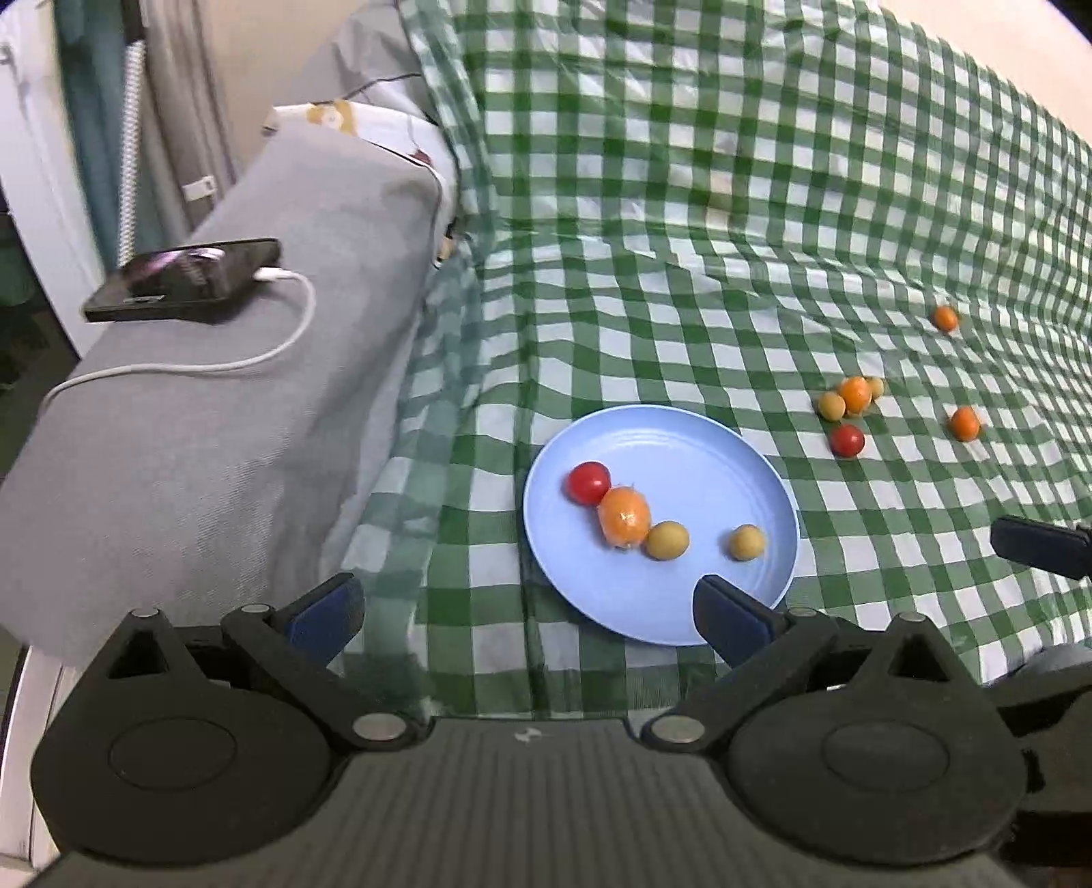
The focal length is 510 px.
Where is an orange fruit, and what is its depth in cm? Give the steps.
Pixel: (623, 510)
Opposite edges: (617, 487), (632, 546)
Size in the image = √((632 − 617)² + (546 − 487)²) = 61 px
Physical size ≈ 4.1 cm
Depth = focal length × physical size / size in the image = 510 × 4.1 / 61 = 34.3 cm
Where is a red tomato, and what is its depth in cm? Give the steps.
Pixel: (589, 482)
Opposite edges: (574, 501), (601, 464)
Size in the image = √((601 − 574)² + (501 − 464)²) = 46 px
Physical size ≈ 3.1 cm
Depth = focal length × physical size / size in the image = 510 × 3.1 / 46 = 34.4 cm
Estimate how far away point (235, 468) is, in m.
0.222
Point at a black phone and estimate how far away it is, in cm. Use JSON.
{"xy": [198, 282], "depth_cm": 24.9}
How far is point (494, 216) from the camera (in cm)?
57.7
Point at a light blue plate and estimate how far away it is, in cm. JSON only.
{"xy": [699, 476], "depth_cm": 37.4}
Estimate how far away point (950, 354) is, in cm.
49.3
